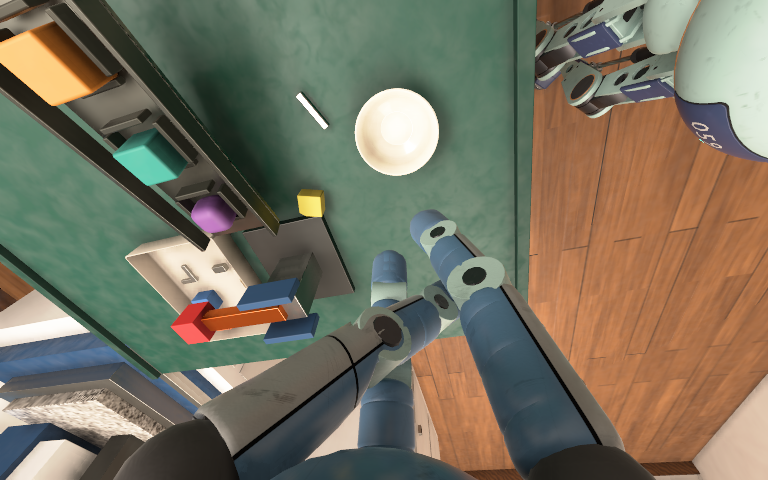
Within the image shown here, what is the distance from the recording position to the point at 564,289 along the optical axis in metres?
1.73

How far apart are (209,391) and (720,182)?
2444 mm

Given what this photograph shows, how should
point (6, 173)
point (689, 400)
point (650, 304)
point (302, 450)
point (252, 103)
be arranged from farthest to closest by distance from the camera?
point (689, 400)
point (650, 304)
point (6, 173)
point (252, 103)
point (302, 450)

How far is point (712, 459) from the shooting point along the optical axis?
2.77 metres

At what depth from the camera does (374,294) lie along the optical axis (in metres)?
0.13

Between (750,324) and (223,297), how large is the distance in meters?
3.05

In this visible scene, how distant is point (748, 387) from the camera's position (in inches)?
88.08

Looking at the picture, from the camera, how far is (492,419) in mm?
2705

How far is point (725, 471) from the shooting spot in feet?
8.70

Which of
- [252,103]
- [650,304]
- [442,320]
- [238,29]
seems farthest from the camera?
[650,304]

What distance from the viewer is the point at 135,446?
3.322 feet

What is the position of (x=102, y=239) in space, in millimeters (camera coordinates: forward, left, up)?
(641, 642, 1)

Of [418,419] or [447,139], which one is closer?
[447,139]

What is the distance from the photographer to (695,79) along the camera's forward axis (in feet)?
1.18

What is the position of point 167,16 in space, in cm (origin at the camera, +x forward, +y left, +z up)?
(40.6, 31.3, 32.3)

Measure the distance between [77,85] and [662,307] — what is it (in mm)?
2629

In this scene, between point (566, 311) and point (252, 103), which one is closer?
point (252, 103)

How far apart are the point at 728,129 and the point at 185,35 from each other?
75.6 cm

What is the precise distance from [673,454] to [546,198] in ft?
12.15

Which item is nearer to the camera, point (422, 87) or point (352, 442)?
point (422, 87)

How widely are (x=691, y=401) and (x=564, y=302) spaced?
184.7cm

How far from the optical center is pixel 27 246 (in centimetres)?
66.2

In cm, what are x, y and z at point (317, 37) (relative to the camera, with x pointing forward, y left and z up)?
(41.3, 9.8, 29.7)
